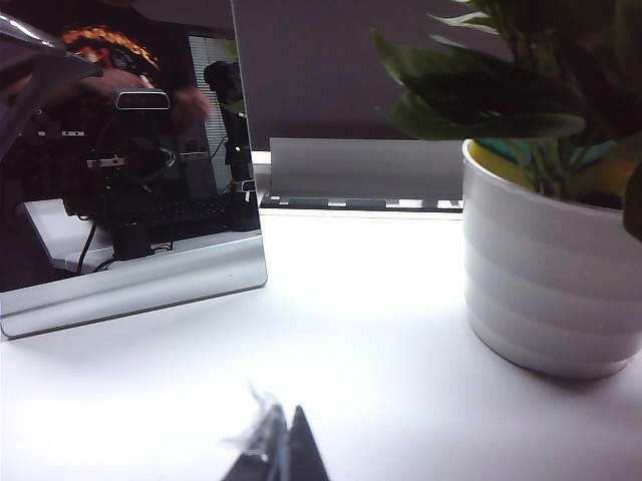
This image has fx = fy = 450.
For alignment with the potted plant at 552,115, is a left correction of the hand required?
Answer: no
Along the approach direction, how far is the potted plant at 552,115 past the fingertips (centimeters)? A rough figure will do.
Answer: roughly 12 centimeters
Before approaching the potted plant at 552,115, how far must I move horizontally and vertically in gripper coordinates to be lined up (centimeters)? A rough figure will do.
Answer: 10 centimeters to the right, 3 centimeters up
